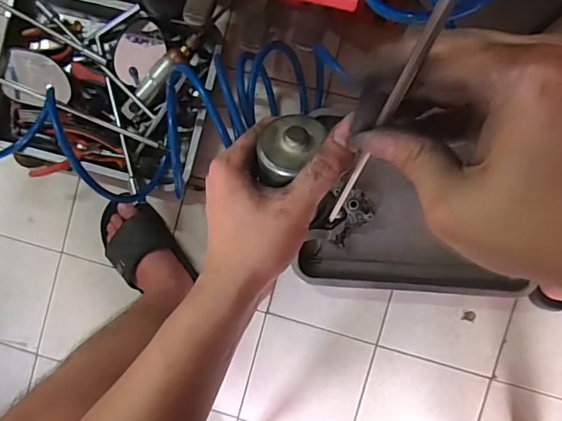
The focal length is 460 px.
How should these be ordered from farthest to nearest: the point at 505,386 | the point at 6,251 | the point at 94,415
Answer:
the point at 6,251 > the point at 505,386 > the point at 94,415

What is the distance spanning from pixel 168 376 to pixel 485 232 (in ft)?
0.614

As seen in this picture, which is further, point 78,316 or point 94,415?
point 78,316

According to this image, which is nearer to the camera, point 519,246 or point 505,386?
point 519,246

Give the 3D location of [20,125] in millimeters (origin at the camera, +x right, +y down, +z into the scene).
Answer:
(-486, -156, 854)

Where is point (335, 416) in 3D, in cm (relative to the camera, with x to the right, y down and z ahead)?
(9.9, 37.2, 79.5)

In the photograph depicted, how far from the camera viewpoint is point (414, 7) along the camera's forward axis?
2.629 ft

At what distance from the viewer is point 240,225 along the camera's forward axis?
11.21 inches

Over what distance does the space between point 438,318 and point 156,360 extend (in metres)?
0.655

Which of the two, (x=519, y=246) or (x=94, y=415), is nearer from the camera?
(x=519, y=246)

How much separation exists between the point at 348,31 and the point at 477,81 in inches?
26.70

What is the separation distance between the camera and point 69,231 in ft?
2.794

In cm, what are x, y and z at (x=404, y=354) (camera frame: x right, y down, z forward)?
(21.9, 25.7, 80.1)

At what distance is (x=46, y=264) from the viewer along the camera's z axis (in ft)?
2.771

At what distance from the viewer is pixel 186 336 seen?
26.6 cm

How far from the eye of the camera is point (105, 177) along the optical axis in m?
0.830

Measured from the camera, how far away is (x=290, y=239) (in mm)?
279

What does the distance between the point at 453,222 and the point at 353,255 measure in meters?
0.638

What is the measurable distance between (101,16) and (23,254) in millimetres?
472

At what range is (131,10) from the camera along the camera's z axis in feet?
2.640

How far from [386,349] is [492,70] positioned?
0.700 metres

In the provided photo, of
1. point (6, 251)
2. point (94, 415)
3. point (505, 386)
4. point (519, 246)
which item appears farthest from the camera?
point (6, 251)

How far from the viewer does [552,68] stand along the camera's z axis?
0.169m
